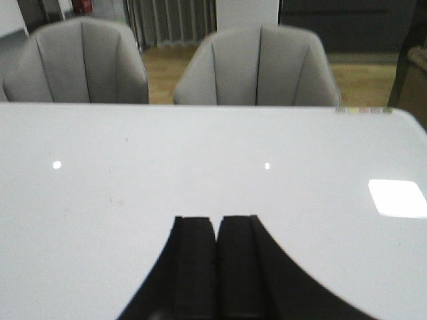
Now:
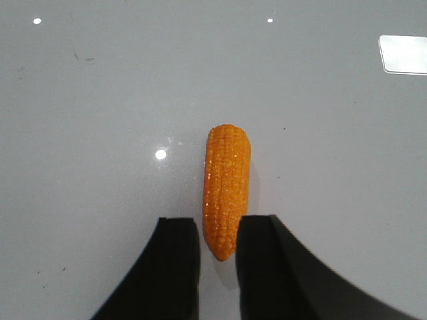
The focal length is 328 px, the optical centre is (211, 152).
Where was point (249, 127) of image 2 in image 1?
hidden
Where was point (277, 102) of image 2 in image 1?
hidden
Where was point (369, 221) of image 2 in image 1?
out of view
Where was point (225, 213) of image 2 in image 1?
out of view
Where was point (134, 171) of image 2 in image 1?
hidden
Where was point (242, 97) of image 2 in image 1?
hidden
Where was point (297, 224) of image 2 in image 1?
out of view
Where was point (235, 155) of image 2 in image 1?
hidden
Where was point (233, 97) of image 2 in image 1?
hidden
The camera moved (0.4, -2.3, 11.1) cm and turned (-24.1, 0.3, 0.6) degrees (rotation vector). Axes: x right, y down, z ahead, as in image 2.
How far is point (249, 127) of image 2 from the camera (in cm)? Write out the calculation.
In image 1: hidden, so can't triangulate
Depth by eye ≈ 38.4 cm
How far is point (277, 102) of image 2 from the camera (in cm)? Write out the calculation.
In image 1: hidden, so can't triangulate
Depth by eye ≈ 40.2 cm
